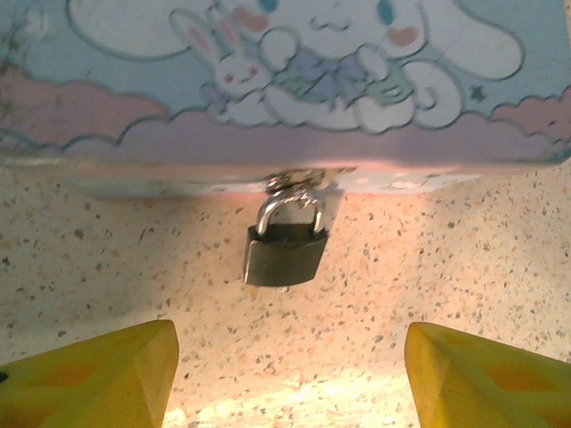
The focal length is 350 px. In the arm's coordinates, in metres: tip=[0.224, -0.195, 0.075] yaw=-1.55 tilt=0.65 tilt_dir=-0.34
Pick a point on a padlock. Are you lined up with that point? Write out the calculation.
Padlock: pixel (284, 254)
Going straight down, the gripper lands at: (254, 309)
Error right in the image ≈ 0.007 m
Error up in the image ≈ 0.024 m
Image right, in the arm's axes = (cos(yaw), sin(yaw)) = (cos(-1.55), sin(-1.55)) = (0.021, -1.000)
Image up, in the arm's axes = (-sin(yaw), cos(yaw)) = (1.000, 0.021)
Move = error right × image right + error up × image up = 0.007 × (0.021, -1.000) + 0.024 × (1.000, 0.021) = (0.024, -0.006) m
Target = tip + move = (0.224, -0.195) + (0.024, -0.006) = (0.248, -0.201) m
Length of the move = √(0.024² + (-0.006)²) = 0.025 m
Lined up (within 0.02 m)? 0.025 ≥ 0.02, so no
